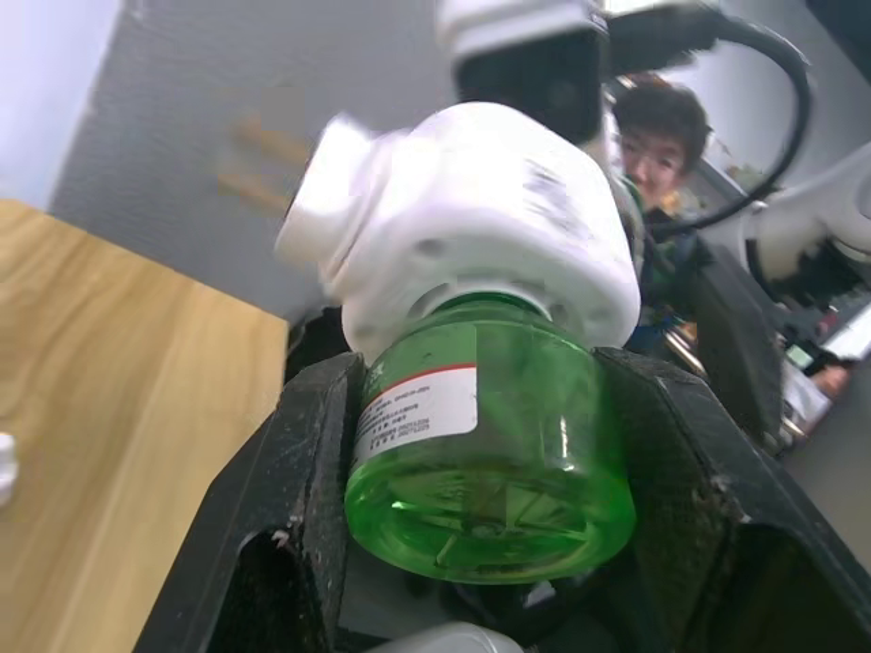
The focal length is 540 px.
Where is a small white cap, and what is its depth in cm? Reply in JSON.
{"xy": [313, 231], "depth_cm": 10.2}
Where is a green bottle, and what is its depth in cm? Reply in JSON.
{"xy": [487, 479], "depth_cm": 7.0}
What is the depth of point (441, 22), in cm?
15.3
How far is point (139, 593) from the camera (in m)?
0.275
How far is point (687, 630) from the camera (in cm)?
6.6
